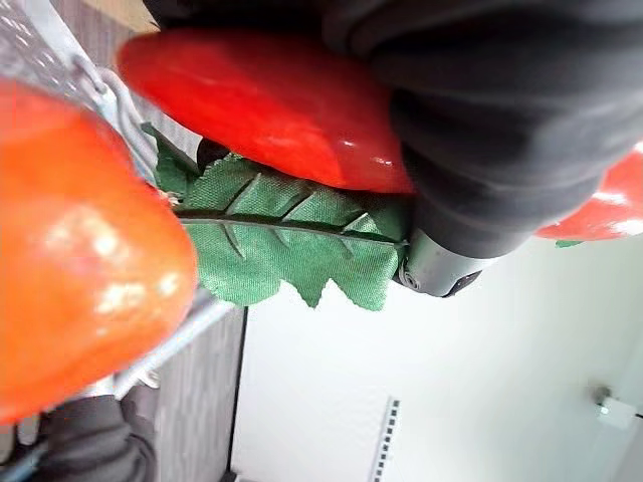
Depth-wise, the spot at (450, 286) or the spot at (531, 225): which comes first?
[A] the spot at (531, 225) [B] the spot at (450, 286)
[A] the spot at (531, 225)
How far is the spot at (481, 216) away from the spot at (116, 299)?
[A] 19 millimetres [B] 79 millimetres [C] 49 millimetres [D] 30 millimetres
[B] 79 millimetres
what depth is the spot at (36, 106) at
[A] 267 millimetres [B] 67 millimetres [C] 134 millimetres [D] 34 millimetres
[B] 67 millimetres
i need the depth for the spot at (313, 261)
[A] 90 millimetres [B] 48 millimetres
[A] 90 millimetres
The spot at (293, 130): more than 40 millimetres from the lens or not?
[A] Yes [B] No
[A] Yes
